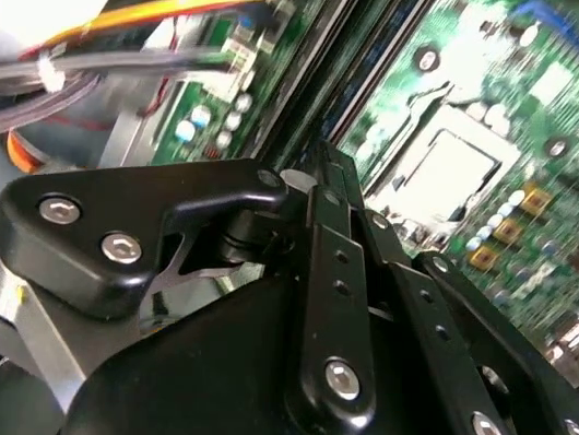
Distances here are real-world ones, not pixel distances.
As the crow flies, the spot at pixel x=249, y=85 to the spot at pixel x=556, y=45 is 126 millimetres.
The distance from the camera to the spot at pixel x=188, y=40 is 173 millimetres.
Along the camera's viewing axis, the spot at pixel x=347, y=398 is 63 millimetres out.
From the look of it, the spot at pixel x=16, y=293 is 75 millimetres from the camera.
The estimated distance from the spot at pixel x=347, y=398 to the spot at pixel x=552, y=87 is 175 millimetres.
The direct distance between the spot at pixel x=188, y=40 and the spot at pixel x=398, y=101 works out to 91 millimetres.
The spot at pixel x=249, y=85 appears at a camera distance of 172 millimetres.
